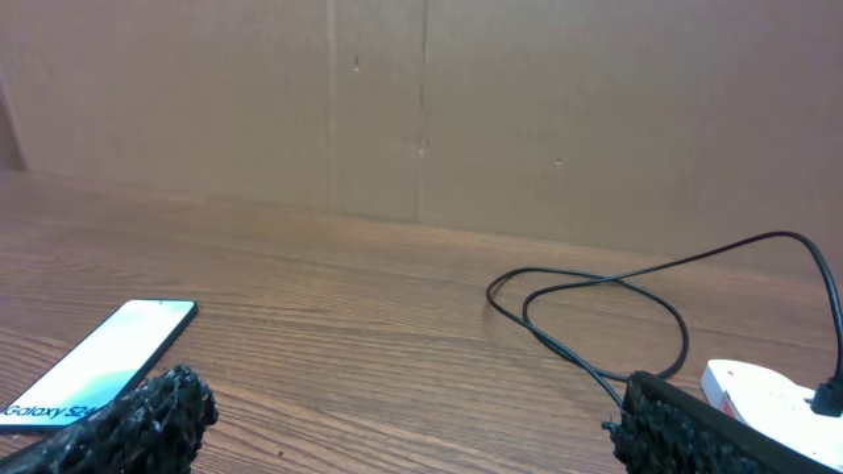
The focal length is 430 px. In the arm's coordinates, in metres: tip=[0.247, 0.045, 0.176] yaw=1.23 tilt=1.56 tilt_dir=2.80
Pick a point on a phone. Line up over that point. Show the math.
Phone: pixel (107, 364)
Spot straight below the gripper: below the picture
Error right in the picture ≈ -0.254 m
Error up in the picture ≈ 0.203 m
Picture right, in the arm's axes = (cos(yaw), sin(yaw)) = (cos(1.23), sin(1.23)) = (0.334, 0.942)
Picture up, in the arm's axes = (-sin(yaw), cos(yaw)) = (-0.942, 0.334)
Move = error right · picture right + error up · picture up = -0.254 · (0.334, 0.942) + 0.203 · (-0.942, 0.334) = (-0.276, -0.171) m
New position = tip + move = (0.247, 0.045) + (-0.276, -0.171) = (-0.029, -0.126) m
Distance to move = √((-0.276)² + (-0.171)²) = 0.325 m
Lined up before the move (within 0.02 m)? 0.325 ≥ 0.02, so no
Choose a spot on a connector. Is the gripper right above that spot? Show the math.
Connector: pixel (823, 406)
Spot straight below the gripper: below the picture
Error right in the picture ≈ 0.262 m
Error up in the picture ≈ 0.128 m
Picture right, in the arm's axes = (cos(yaw), sin(yaw)) = (cos(1.23), sin(1.23)) = (0.334, 0.942)
Picture up, in the arm's axes = (-sin(yaw), cos(yaw)) = (-0.942, 0.334)
Move = error right · picture right + error up · picture up = 0.262 · (0.334, 0.942) + 0.128 · (-0.942, 0.334) = (-0.033, 0.290) m
New position = tip + move = (0.247, 0.045) + (-0.033, 0.290) = (0.214, 0.335) m
Distance to move = √((-0.033)² + 0.290²) = 0.292 m
Lined up (within 0.02 m)? 0.292 ≥ 0.02, so no
